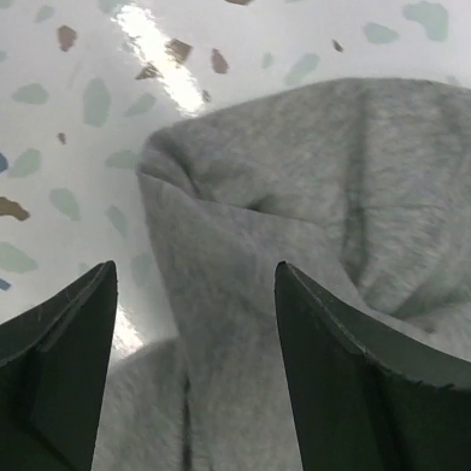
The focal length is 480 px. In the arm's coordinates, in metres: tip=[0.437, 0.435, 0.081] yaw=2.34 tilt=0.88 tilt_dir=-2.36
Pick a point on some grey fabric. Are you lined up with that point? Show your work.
Grey fabric: pixel (380, 184)
Spot straight below the gripper: (196, 265)
Gap right in the picture ≈ 0.072 m
Gap up in the picture ≈ 0.030 m
Picture right, in the arm's axes = (cos(yaw), sin(yaw)) = (cos(2.34), sin(2.34)) = (-0.696, 0.718)
Picture up, in the arm's axes = (-sin(yaw), cos(yaw)) = (-0.718, -0.696)
Move = gap right * picture right + gap up * picture up = 0.072 * (-0.696, 0.718) + 0.030 * (-0.718, -0.696) = (-0.072, 0.031) m
Target = tip + move = (0.437, 0.435) + (-0.072, 0.031) = (0.365, 0.466) m
Length of the move = sqrt((-0.072)^2 + 0.031^2) = 0.078 m
Lined up (within 0.02 m)? 0.078 >= 0.02, so no
